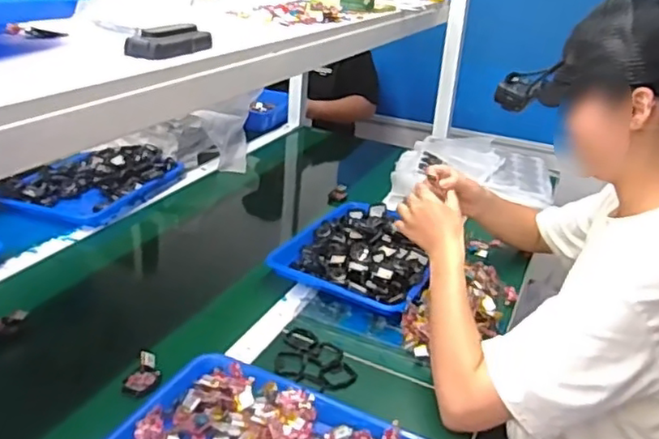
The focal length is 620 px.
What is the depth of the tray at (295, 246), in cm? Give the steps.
Endpoints: (309, 225), (393, 317)
True size ≈ 22.1 cm
Size in pixels = √((393 - 309)² + (317 - 225)²) = 125 px
Distance = focal length × true size / size in pixels = 620 × 22.1 / 125 = 109.6 cm
